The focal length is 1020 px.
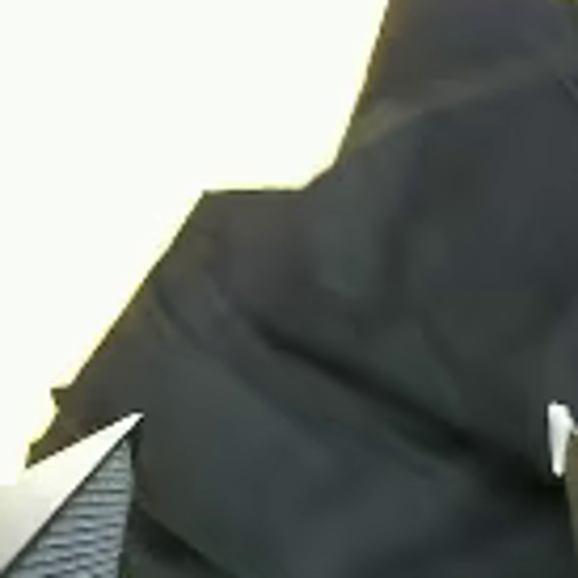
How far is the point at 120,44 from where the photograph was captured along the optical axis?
0.386 metres

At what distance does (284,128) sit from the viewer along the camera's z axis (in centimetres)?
42.0

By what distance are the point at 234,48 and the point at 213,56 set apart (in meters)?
0.010

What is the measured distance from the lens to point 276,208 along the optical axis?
39.9 centimetres

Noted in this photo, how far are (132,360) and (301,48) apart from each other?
0.498 ft

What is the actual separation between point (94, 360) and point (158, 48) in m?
0.122

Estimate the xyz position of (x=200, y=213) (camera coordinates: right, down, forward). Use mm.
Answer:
(-35, -30, 398)

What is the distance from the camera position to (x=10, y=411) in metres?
0.370

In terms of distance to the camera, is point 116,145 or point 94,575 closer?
point 94,575

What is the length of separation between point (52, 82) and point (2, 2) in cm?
3.2

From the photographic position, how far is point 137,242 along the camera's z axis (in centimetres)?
39.1

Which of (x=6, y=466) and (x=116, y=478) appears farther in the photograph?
(x=6, y=466)

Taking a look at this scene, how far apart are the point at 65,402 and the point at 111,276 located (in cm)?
5.1

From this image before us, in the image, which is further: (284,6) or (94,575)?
(284,6)

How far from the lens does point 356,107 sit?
0.431 meters

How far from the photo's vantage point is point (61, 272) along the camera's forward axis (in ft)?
1.239

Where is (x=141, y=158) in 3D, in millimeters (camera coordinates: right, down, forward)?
(-56, -50, 391)

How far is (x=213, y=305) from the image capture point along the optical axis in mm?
367

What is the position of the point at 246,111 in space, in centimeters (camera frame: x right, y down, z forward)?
(-1.7, -7.2, 41.2)

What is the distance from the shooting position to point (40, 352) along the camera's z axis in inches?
14.74

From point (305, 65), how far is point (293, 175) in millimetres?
47
